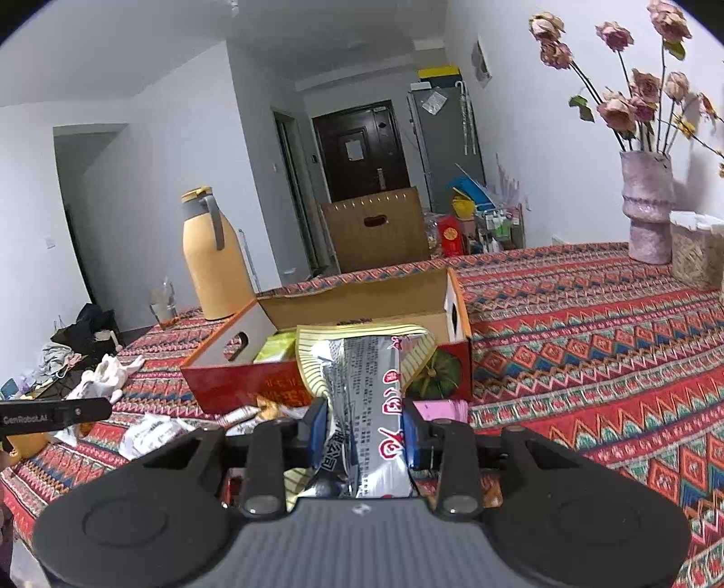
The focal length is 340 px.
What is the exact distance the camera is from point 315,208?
13.694ft

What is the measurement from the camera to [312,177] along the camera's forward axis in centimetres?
425.8

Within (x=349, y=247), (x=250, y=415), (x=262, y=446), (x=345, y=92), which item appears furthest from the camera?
(x=345, y=92)

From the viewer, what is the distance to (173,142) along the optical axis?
2.523 m

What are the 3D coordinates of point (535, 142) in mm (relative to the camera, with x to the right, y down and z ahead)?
(862, -924, 1349)

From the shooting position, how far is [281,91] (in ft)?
10.936

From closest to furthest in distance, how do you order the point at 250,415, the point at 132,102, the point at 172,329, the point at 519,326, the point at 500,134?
the point at 250,415 → the point at 519,326 → the point at 172,329 → the point at 500,134 → the point at 132,102

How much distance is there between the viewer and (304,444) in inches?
3.61

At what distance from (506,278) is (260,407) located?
1.618 ft

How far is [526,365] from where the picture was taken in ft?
1.121

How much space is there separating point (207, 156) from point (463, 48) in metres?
2.452

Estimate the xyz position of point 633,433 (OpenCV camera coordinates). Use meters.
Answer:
(0.230, 0.092, 0.207)

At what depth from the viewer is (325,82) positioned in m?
3.778

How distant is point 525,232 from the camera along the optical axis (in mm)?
1906

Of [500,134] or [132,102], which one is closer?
[500,134]

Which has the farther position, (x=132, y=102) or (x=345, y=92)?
(x=345, y=92)

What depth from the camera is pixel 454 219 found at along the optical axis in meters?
1.953

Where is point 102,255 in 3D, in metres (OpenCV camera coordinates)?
(-3.186, -0.864, 3.144)

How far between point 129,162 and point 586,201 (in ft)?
12.874

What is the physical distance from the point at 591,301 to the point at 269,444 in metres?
0.524

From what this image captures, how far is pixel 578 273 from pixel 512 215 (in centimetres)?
160.4

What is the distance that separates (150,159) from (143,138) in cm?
27.0
